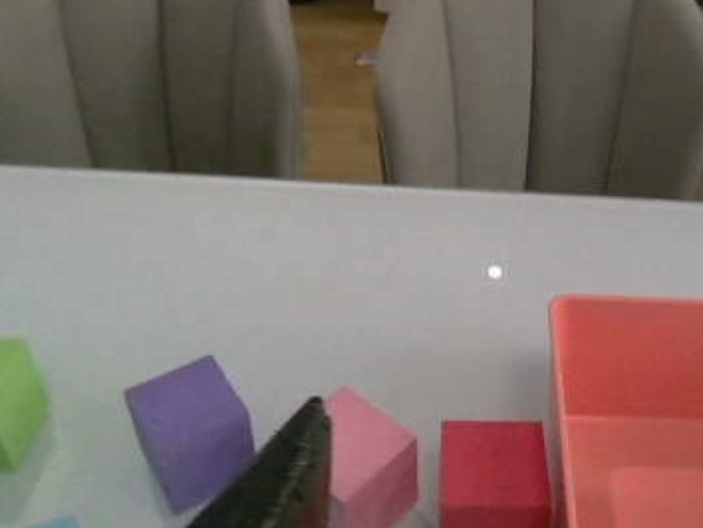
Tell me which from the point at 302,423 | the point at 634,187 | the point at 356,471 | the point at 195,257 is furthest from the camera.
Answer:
the point at 634,187

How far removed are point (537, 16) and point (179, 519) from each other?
2.598 ft

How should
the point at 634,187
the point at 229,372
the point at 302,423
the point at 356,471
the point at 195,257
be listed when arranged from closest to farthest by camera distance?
the point at 302,423 < the point at 356,471 < the point at 229,372 < the point at 195,257 < the point at 634,187

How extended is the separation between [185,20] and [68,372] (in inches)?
24.12

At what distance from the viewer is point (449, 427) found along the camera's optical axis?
0.459 m

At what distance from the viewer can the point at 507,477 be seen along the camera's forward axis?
0.430 m

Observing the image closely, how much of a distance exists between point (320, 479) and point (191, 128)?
1.084 m

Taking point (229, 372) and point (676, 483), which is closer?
point (676, 483)

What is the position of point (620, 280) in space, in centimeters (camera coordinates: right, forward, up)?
(23.5, 66.8, -1.5)

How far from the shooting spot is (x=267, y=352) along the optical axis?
2.026ft

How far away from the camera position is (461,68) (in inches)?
40.62

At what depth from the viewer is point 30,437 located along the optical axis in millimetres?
552

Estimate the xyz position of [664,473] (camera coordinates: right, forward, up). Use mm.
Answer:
(201, 489, -135)

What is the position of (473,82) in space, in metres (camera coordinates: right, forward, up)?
(0.163, 1.037, 0.242)

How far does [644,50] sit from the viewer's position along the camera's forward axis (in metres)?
0.999

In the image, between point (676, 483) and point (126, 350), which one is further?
point (126, 350)

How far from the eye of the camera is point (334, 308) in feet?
2.158

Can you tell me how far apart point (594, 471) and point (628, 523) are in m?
0.041

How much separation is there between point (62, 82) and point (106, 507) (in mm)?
787

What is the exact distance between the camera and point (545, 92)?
1.048 meters

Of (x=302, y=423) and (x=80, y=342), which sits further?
(x=80, y=342)

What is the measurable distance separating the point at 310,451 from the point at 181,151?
3.668 feet

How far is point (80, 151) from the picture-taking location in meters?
1.189
